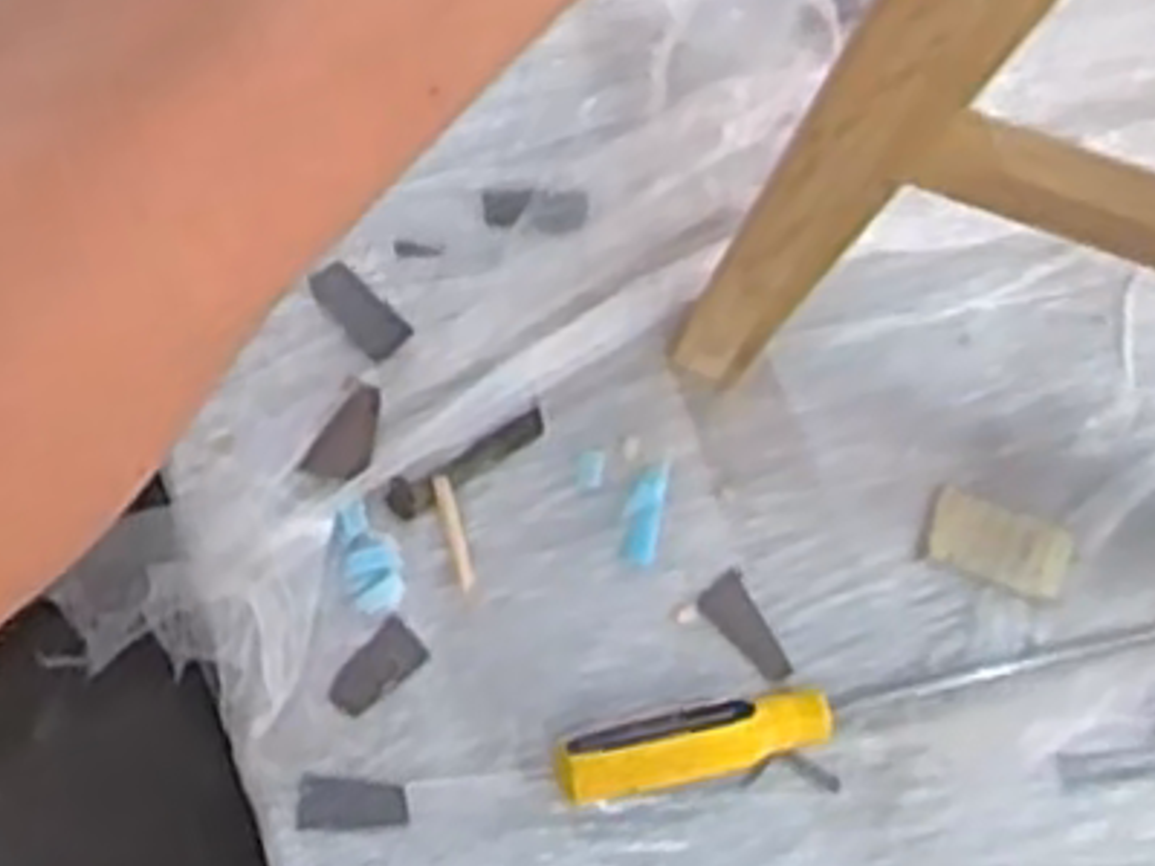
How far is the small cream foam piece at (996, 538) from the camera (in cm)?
76.2
